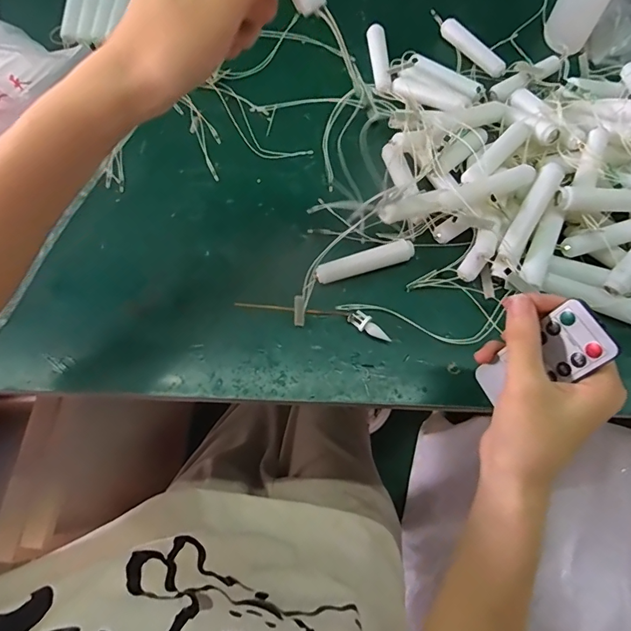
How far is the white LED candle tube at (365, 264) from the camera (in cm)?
39.0
